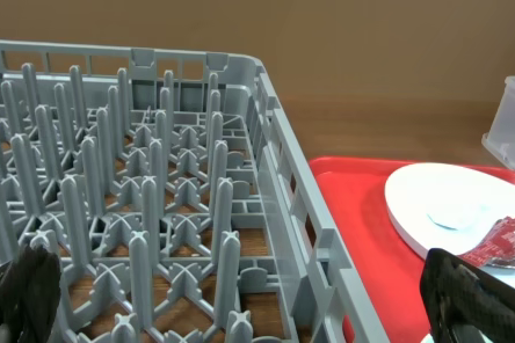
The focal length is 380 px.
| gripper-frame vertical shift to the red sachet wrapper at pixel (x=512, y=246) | down by 16.6 centimeters |
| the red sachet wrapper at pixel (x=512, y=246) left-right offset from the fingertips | right by 24.5 centimeters |
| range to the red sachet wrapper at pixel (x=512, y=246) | 33.6 centimeters |
